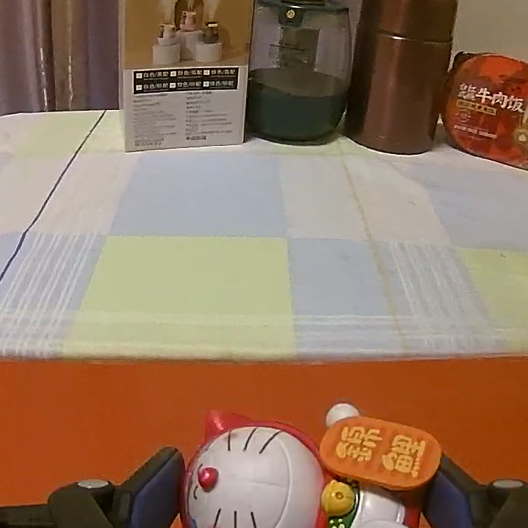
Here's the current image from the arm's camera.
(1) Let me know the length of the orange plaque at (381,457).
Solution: roughly 2.9cm
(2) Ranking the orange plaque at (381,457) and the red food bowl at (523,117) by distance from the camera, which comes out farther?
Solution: the red food bowl
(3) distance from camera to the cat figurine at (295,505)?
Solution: roughly 12.5cm
